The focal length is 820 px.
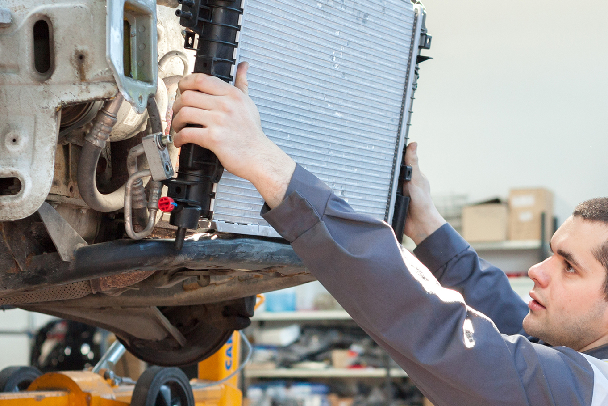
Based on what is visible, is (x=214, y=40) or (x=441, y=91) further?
(x=441, y=91)

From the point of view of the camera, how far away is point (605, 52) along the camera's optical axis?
6595mm

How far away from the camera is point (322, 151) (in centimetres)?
173

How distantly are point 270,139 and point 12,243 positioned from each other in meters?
0.65

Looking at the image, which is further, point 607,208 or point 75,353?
point 75,353

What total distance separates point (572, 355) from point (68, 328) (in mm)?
4559

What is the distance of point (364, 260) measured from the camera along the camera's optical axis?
131cm

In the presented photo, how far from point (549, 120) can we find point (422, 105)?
1.07 m

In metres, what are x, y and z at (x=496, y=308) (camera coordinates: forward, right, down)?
(2.04, 0.48, 0.26)

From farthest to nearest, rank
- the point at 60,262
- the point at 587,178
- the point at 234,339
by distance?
1. the point at 587,178
2. the point at 234,339
3. the point at 60,262

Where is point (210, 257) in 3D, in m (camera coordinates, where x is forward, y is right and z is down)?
(1.74, -0.20, 0.12)

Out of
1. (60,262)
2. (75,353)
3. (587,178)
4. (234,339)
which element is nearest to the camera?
(60,262)

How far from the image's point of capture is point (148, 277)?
2.14 metres

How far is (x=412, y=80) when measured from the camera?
1959 mm

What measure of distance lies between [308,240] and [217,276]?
3.09 feet

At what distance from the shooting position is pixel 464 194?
6.82m

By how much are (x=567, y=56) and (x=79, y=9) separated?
5.86 meters

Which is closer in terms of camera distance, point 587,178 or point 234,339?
point 234,339

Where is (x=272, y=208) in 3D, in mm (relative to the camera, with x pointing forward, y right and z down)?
(1370, -52, 9)

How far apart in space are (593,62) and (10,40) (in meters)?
5.90

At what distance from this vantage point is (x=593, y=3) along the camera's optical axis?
6.65m

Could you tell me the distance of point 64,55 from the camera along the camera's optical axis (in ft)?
4.86

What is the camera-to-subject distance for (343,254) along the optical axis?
4.32 ft
